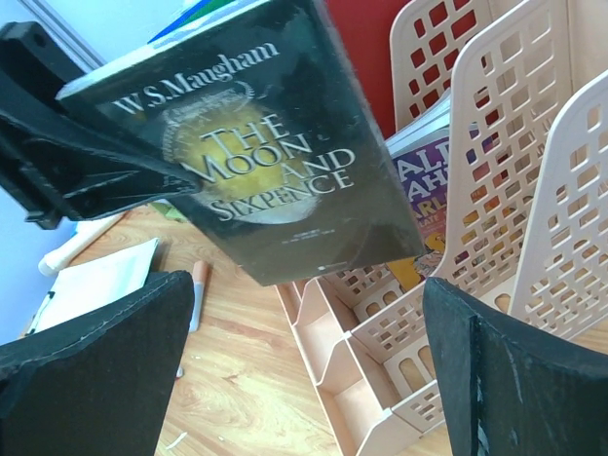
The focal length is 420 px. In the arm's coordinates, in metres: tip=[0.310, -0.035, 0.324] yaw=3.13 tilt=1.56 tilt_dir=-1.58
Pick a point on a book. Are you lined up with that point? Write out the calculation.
Book: pixel (234, 99)
Going straight down, the gripper lands at: (471, 453)
Error right in the picture ≈ -0.034 m
Error up in the picture ≈ 0.108 m
Picture right, in the arm's axes = (cos(yaw), sin(yaw)) = (cos(3.13), sin(3.13)) = (-1.000, 0.012)
Picture up, in the arm's axes = (-sin(yaw), cos(yaw)) = (-0.012, -1.000)
Move = error right * picture right + error up * picture up = -0.034 * (-1.000, 0.012) + 0.108 * (-0.012, -1.000) = (0.033, -0.108) m
Target = tip + move = (0.310, -0.035) + (0.033, -0.108) = (0.343, -0.143) m
Length of the move = sqrt(0.033^2 + (-0.108)^2) = 0.113 m
Lined up (within 0.02 m)? 0.113 >= 0.02, so no
